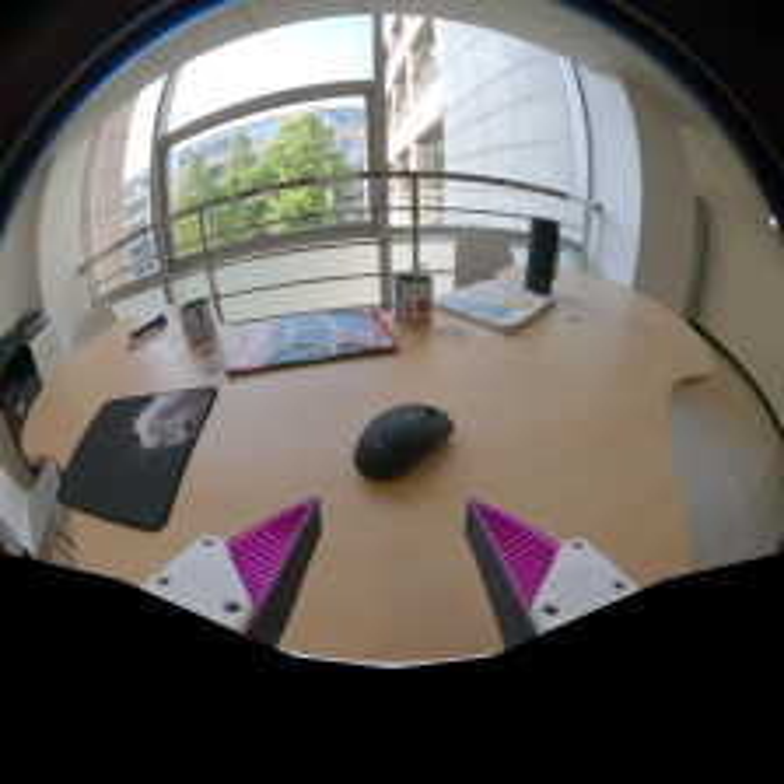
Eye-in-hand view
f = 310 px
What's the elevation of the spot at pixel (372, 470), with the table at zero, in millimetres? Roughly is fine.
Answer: 17
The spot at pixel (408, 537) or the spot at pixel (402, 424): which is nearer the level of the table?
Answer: spot at pixel (408, 537)
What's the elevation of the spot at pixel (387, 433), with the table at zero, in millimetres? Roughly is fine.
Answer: 37
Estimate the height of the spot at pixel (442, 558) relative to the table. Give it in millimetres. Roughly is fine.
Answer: 0
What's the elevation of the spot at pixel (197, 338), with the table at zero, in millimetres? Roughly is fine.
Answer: 20
